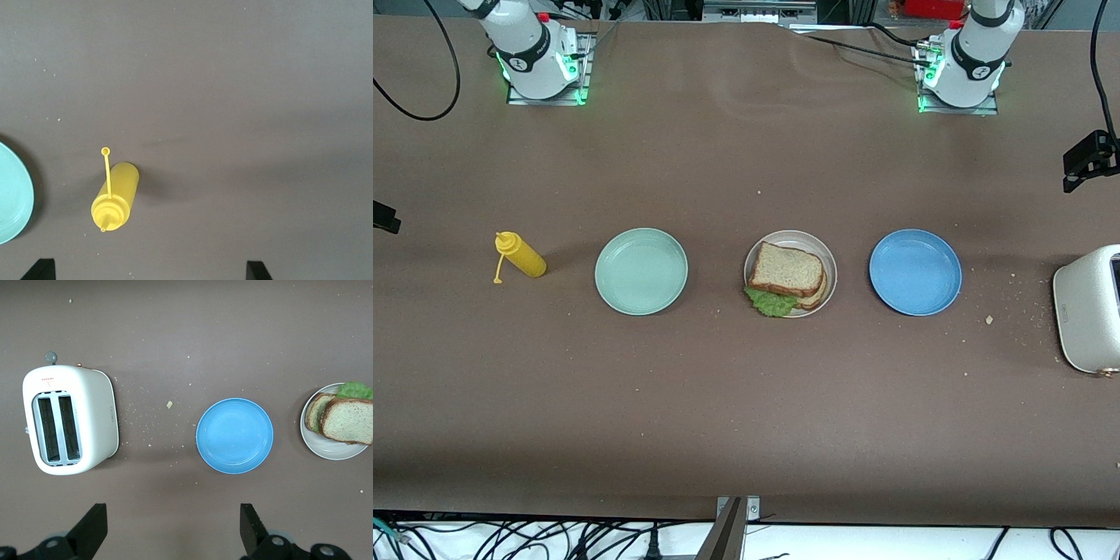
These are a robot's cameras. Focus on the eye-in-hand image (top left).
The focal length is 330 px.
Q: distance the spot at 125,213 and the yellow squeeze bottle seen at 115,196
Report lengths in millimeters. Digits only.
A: 24
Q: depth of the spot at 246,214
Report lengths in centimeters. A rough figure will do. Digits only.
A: 55
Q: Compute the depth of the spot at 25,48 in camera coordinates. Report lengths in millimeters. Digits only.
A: 478
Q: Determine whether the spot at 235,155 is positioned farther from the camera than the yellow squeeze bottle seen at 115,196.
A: Yes.
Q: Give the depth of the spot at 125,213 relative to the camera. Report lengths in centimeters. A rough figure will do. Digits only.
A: 39
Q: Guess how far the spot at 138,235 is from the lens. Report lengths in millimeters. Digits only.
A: 553
